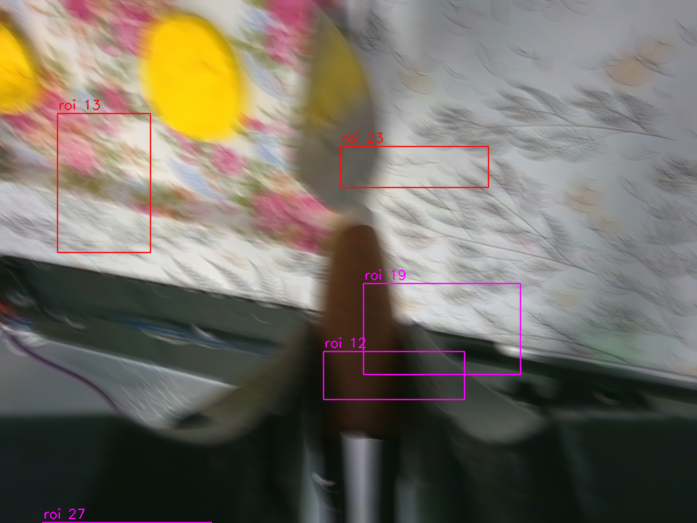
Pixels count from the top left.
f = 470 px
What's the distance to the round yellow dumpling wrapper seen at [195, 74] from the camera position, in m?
0.247 meters
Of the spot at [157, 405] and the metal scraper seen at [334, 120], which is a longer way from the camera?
the spot at [157, 405]
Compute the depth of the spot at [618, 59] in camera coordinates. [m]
0.189 meters
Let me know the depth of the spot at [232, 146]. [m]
0.279 meters
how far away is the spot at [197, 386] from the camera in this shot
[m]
0.485 meters
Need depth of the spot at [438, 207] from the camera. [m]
0.262 meters
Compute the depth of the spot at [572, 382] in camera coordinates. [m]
0.296 meters
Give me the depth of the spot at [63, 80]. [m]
0.290 meters
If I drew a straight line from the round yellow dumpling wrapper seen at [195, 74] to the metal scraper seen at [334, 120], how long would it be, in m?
0.095 meters
